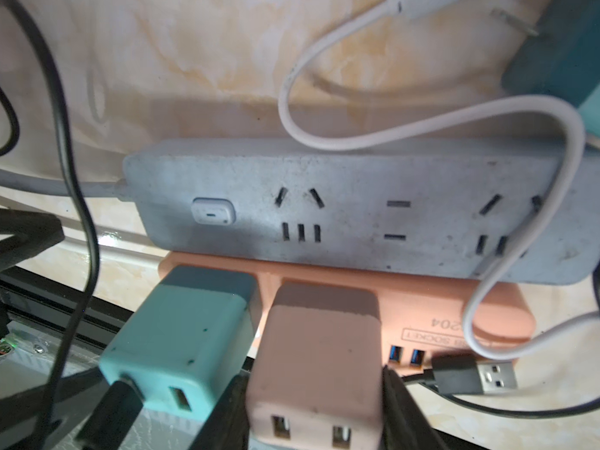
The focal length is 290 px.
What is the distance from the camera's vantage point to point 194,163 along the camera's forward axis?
0.369ft

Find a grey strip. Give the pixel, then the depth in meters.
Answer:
(352,179), 0.101 meters

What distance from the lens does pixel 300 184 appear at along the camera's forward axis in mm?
106

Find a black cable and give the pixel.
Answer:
(111,407)

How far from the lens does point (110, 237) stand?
0.605 ft

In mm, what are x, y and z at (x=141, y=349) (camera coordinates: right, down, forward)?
(-53, 39, 99)

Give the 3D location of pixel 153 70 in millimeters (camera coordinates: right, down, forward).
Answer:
(-63, -62, 128)

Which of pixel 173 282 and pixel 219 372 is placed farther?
pixel 173 282

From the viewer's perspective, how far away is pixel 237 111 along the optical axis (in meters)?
0.127

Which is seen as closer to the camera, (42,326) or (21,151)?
(21,151)

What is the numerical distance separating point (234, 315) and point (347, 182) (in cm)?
6.2

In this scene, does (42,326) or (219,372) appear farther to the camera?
(42,326)

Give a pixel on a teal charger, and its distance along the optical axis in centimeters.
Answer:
(182, 331), 10.4 centimeters

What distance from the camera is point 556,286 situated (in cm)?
12.9

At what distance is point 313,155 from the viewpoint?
101mm

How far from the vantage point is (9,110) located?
0.150 metres

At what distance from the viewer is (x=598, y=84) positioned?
74 mm

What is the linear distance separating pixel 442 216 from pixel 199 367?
0.307 ft

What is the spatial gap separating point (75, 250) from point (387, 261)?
20.3 centimetres

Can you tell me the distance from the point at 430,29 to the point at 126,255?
0.197 m
